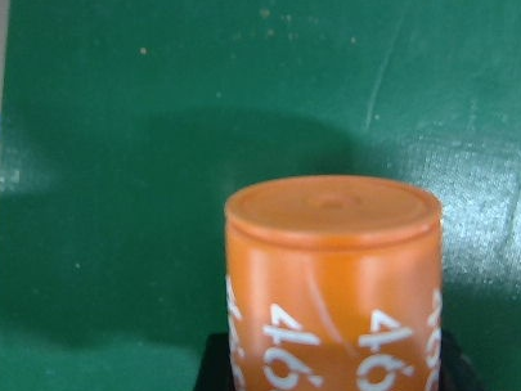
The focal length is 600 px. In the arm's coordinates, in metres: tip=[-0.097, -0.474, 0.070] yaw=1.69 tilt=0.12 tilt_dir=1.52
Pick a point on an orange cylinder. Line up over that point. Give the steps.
Orange cylinder: at (333, 256)
Going straight down, the gripper lands at: (325, 361)
Error right in the picture ≈ -0.007 m
Error up in the picture ≈ 0.044 m
Picture right, in the arm's axes = (cos(yaw), sin(yaw)) = (cos(1.69), sin(1.69)) = (-0.119, 0.993)
Picture up, in the arm's axes = (-sin(yaw), cos(yaw)) = (-0.993, -0.119)
Move = error right × picture right + error up × picture up = -0.007 × (-0.119, 0.993) + 0.044 × (-0.993, -0.119) = (-0.043, -0.012) m
Goal = tip + move = (-0.097, -0.474) + (-0.043, -0.012) = (-0.140, -0.486) m
Length of the move = √((-0.043)² + (-0.012)²) = 0.045 m
Lined up before moving (within 0.02 m)? 0.045 ≥ 0.02, so no
